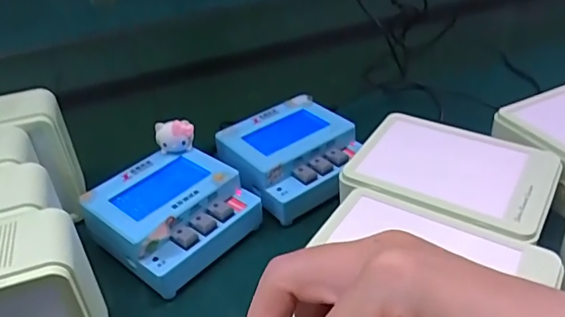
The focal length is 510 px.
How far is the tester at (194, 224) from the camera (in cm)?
39.5
